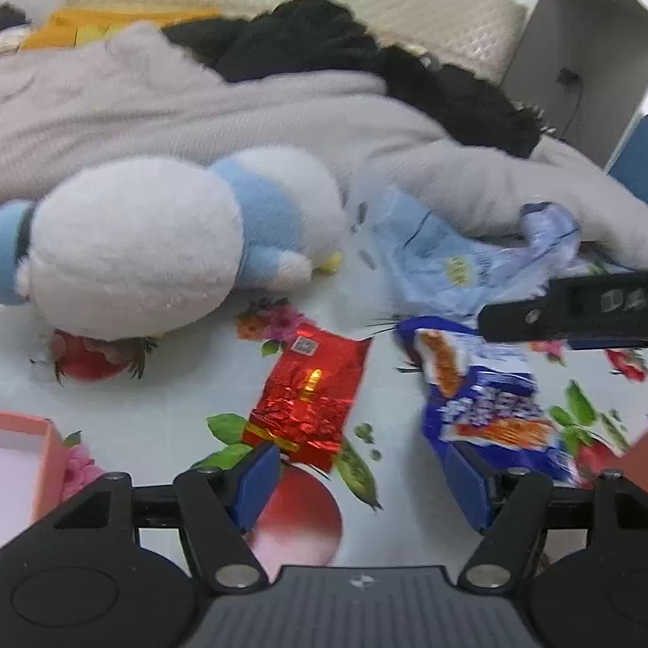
### To stop the plush toy from being pushed sideways into the red packet near [303, 405], which side of the plush toy should a stopper go on, right or left, as the camera sees it?
Right

### Exchanging the plush toy with the red packet near [303, 405], does the red packet near [303, 405] travel toward the image's right or left side?
Left

### If you convert top-origin pixel y to y-up coordinates using y' = height - y, which has the smaller y', the plush toy or the red packet near [303, 405]?
The red packet

